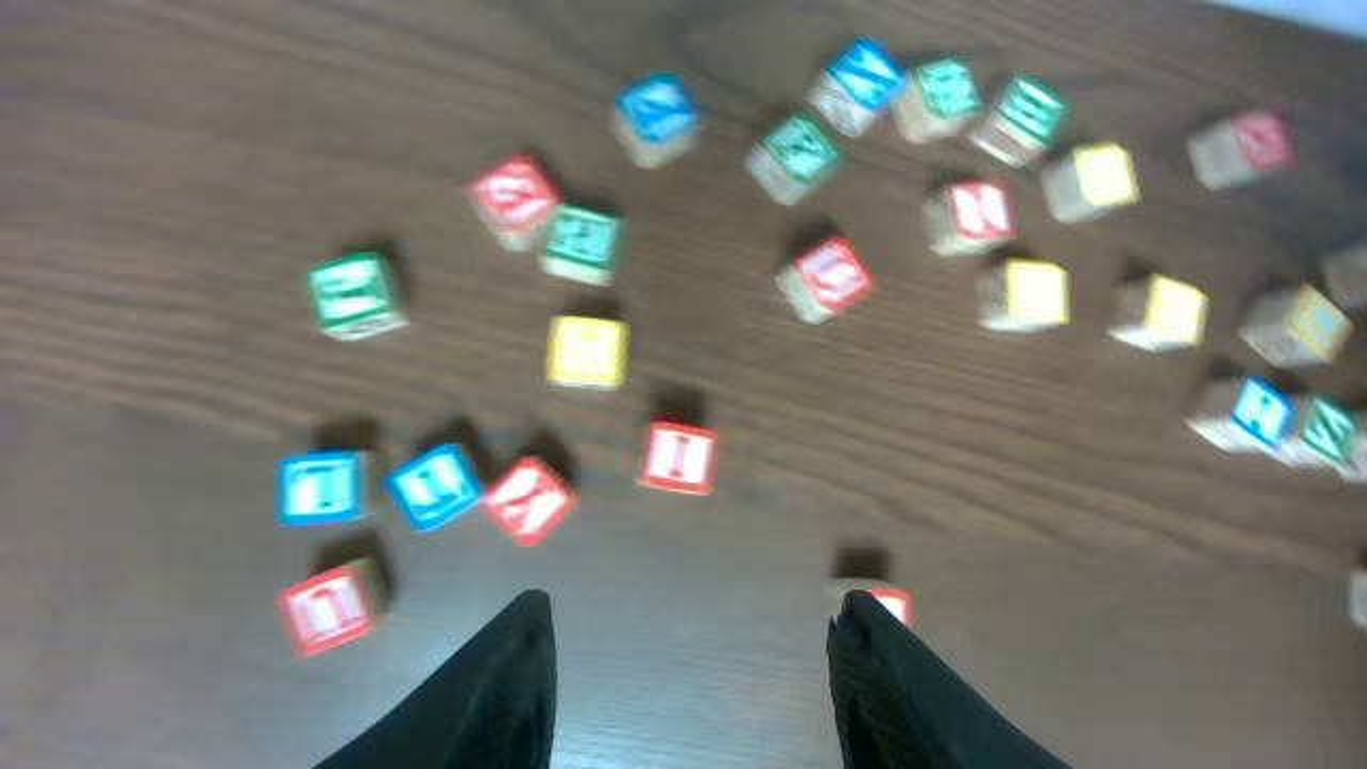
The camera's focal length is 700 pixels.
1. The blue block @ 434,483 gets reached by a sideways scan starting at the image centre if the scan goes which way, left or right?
left
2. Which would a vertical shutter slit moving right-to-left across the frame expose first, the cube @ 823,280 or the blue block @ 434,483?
the cube
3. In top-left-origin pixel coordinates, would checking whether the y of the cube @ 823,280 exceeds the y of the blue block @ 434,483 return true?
no
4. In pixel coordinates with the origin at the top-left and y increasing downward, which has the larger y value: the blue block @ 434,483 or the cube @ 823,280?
the blue block
